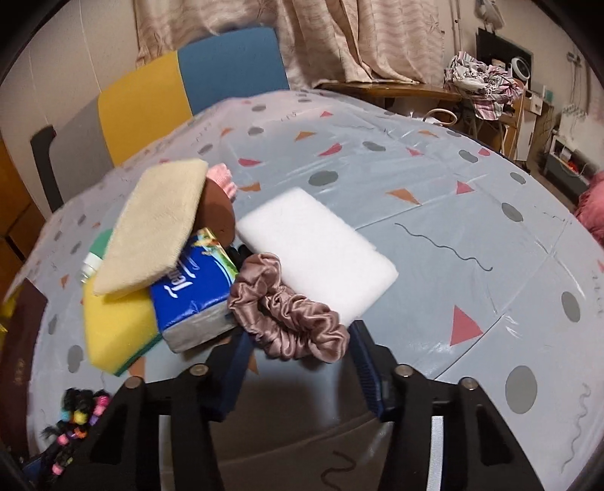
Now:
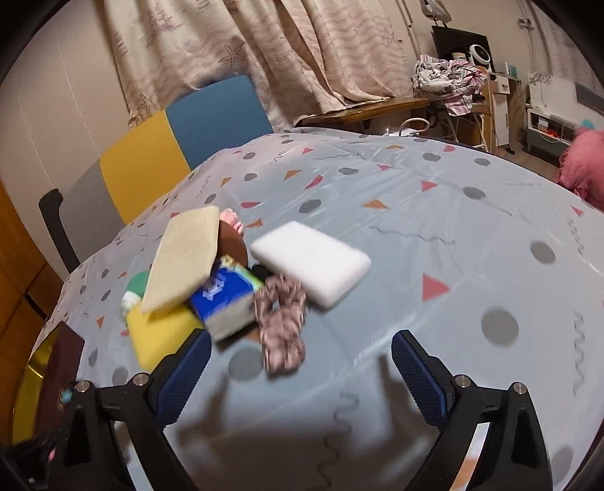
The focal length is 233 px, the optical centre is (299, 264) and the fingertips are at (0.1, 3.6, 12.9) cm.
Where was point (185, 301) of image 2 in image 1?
[145, 288]
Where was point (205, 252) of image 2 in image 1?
[177, 223]
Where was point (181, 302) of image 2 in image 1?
[140, 288]
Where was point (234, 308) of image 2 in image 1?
[203, 316]
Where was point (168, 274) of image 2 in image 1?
[128, 247]
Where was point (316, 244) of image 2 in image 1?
[327, 231]
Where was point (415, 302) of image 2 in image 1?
[441, 344]
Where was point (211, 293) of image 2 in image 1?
[176, 287]
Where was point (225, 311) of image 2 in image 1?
[190, 319]
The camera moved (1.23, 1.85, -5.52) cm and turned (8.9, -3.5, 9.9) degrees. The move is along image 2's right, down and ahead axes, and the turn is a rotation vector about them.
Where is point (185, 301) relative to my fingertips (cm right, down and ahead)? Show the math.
Match in image 1: (145, 288)
Lens distortion: large, but it mostly cancels out here
Without the rotation = (145, 288) rotated by (-8.9, 3.5, -9.9) degrees = (169, 349)
Parallax in y = 349 - 301 = 48 px
Pixels from centre = 349 - 264 = 85 px
Depth = (focal length * move down - pixels from centre * move ahead) / parallax = (233 * 1.85 - 85 * (-5.52)) / 48 = (431.05 - (-469.2)) / 48 = 900.25 / 48 = 18.8 cm
Right of the camera: about -10.2 cm
Down from the camera: about 3.4 cm
From the fingertips = (right, down, depth) - fingertips = (-10.2, 3.4, 18.8) - (0.1, 3.6, 12.9) = (-10.3, -0.2, 5.9) cm
Would the fingertips close on that exact spot? no
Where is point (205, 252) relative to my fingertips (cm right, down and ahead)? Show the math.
Match in image 1: (177, 223)
Lens distortion: large, but it mostly cancels out here
Without the rotation = (177, 223) rotated by (-8.9, 3.5, -9.9) degrees = (194, 280)
Parallax in y = 280 - 252 = 28 px
Pixels from centre = 280 - 264 = 16 px
Depth = (focal length * move down - pixels from centre * move ahead) / parallax = (233 * 1.85 - 16 * (-5.52)) / 28 = (431.05 - (-88.32)) / 28 = 519.37 / 28 = 18.5 cm
Right of the camera: about -8.0 cm
Down from the camera: about -1.0 cm
From the fingertips = (right, down, depth) - fingertips = (-8.0, -1.0, 18.5) - (0.1, 3.6, 12.9) = (-8.1, -4.6, 5.6) cm
Would the fingertips close on that exact spot? no
